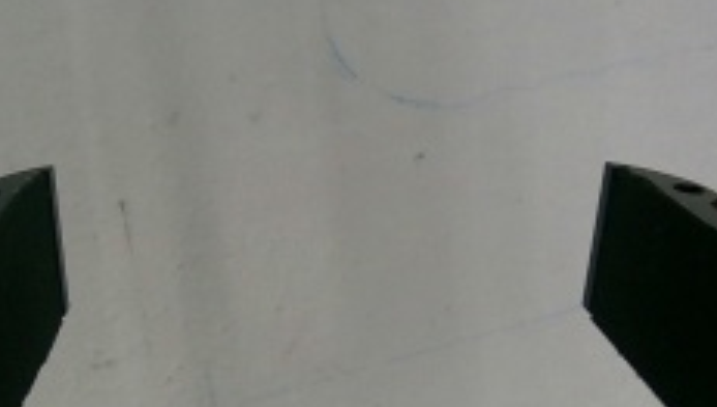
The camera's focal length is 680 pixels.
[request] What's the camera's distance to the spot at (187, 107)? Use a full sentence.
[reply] The z-distance from the camera to the spot at (187, 107) is 173 mm.
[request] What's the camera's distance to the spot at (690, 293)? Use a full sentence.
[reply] The z-distance from the camera to the spot at (690, 293) is 97 mm.
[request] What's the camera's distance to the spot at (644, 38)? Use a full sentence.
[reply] The z-distance from the camera to the spot at (644, 38) is 213 mm.
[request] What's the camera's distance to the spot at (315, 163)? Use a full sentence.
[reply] The z-distance from the camera to the spot at (315, 163) is 187 mm.
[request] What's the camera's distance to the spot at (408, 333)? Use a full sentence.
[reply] The z-distance from the camera to the spot at (408, 333) is 206 mm.
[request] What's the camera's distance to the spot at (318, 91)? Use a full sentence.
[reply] The z-distance from the camera to the spot at (318, 91) is 184 mm.
